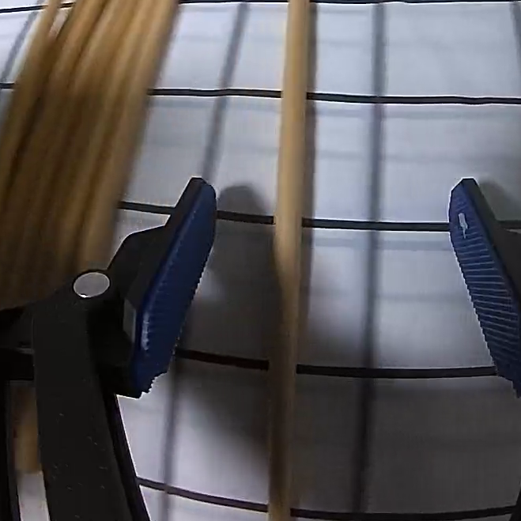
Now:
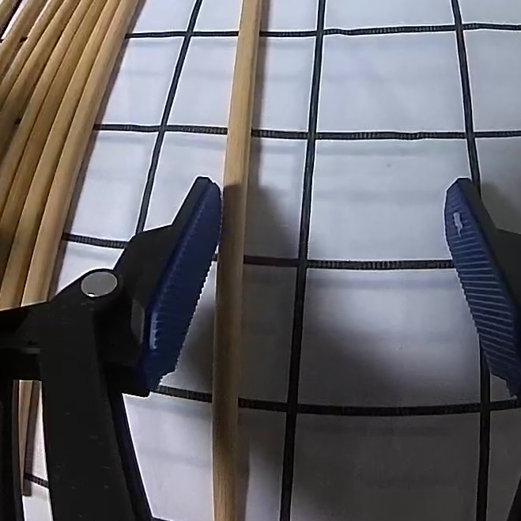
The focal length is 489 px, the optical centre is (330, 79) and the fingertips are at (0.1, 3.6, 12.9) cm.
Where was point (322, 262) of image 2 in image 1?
[389, 223]
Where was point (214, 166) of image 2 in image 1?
[270, 130]
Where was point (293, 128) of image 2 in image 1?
[352, 92]
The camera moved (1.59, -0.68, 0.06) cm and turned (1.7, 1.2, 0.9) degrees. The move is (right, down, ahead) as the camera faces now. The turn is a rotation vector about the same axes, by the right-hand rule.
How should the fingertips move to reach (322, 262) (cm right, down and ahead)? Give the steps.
Match in image 1: (389, 223)
Lens distortion: small
With the camera's turn undone = (389, 223) rotated by (-1.7, -1.2, -0.9) degrees = (382, 238)
Disparity in x = 382 − 322 = 60 px
Pixels from centre = 382 − 330 = 52 px
Depth = (focal length × move right − pixels from centre × move ahead) ÷ disparity = (489 × 1.59 − 52 × 0.06) ÷ 60 = (777.51 − 3.12) ÷ 60 = 774.39 ÷ 60 = 12.9 cm
Right of the camera ≈ -0.2 cm
Down from the camera ≈ 5.1 cm
From the fingertips = (right, down, depth) − fingertips = (-0.2, 5.1, 12.9) − (0.1, 3.6, 12.9) = (-0.3, 1.5, 0.0) cm
Between the fingers? maybe
